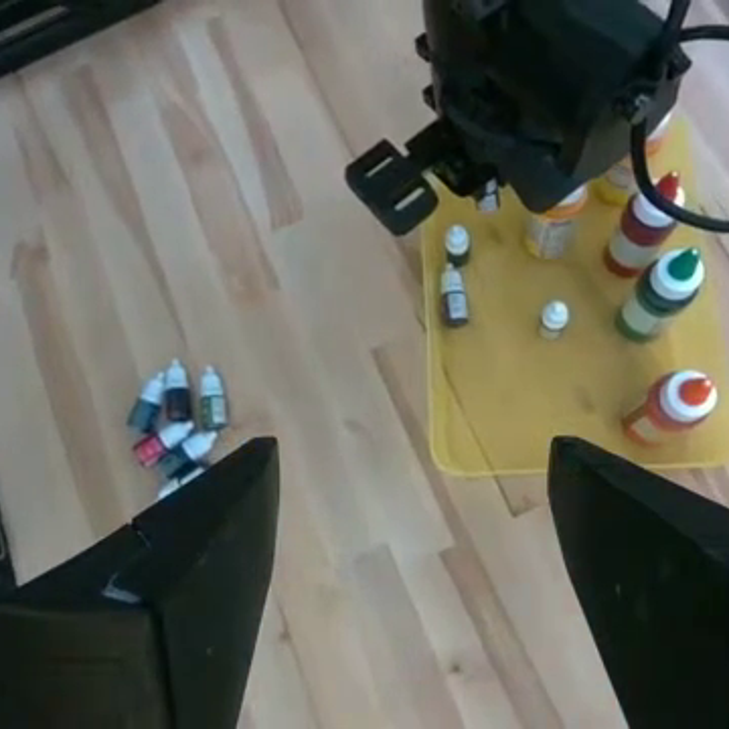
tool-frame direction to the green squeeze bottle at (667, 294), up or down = Down
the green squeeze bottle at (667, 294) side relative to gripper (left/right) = Right
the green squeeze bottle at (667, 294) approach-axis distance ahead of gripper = 0.29 meters
